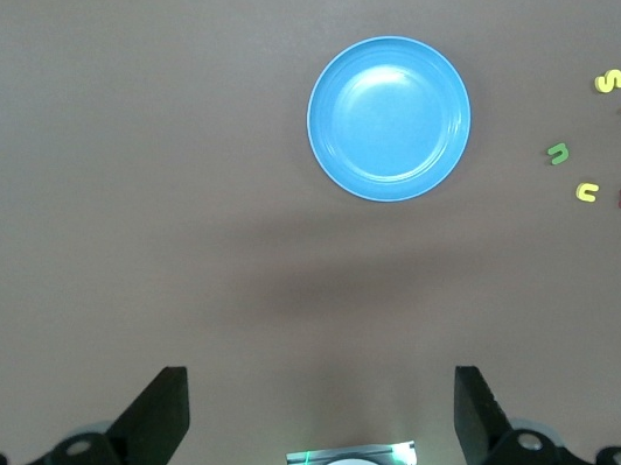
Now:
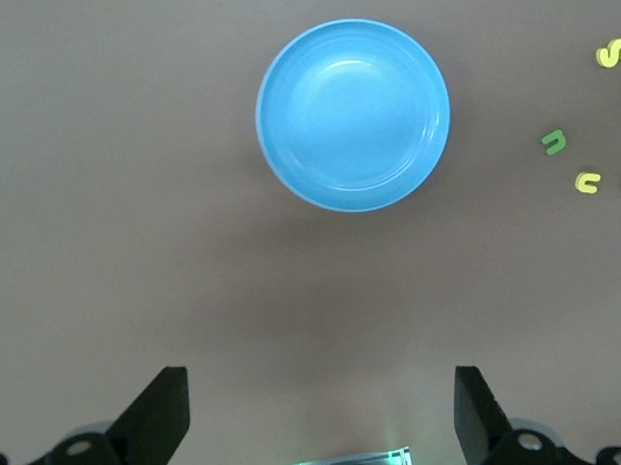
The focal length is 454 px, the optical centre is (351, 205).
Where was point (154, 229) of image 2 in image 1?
[205, 206]
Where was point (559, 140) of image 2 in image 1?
[563, 152]
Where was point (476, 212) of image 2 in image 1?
[489, 212]
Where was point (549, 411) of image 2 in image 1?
[549, 413]
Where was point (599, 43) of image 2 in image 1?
[597, 72]
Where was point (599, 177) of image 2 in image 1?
[597, 188]
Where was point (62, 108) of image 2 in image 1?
[142, 95]
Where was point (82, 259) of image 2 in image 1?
[137, 229]
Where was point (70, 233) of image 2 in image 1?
[131, 205]
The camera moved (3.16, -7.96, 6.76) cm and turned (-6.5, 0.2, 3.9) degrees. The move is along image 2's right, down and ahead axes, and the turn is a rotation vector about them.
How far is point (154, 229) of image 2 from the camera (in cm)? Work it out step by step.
Match in image 1: (205, 206)
Lens distortion: small
With the camera's turn undone = (205, 206) rotated by (6.5, -0.2, -3.9) degrees = (201, 164)
Parallax in y = 164 − 229 = -65 px
Pixels from centre = 164 − 205 = -41 px
Depth = (focal length × move down − pixels from centre × move ahead) ÷ parallax = (454 × (-7.96) − (-41) × 6.76) ÷ (-65) = (-3613.84 − (-277.16)) ÷ (-65) = -3336.68 ÷ (-65) = 51.3 cm
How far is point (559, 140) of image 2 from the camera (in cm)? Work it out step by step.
Match in image 1: (563, 152)
Lens distortion: small
With the camera's turn undone = (563, 152) rotated by (6.5, -0.2, -3.9) degrees = (560, 84)
Parallax in y = 84 − 140 = -56 px
Pixels from centre = 84 − 205 = -121 px
Depth = (focal length × move down − pixels from centre × move ahead) ÷ parallax = (454 × (-7.96) − (-121) × 6.76) ÷ (-56) = (-3613.84 − (-817.96)) ÷ (-56) = -2795.88 ÷ (-56) = 49.9 cm
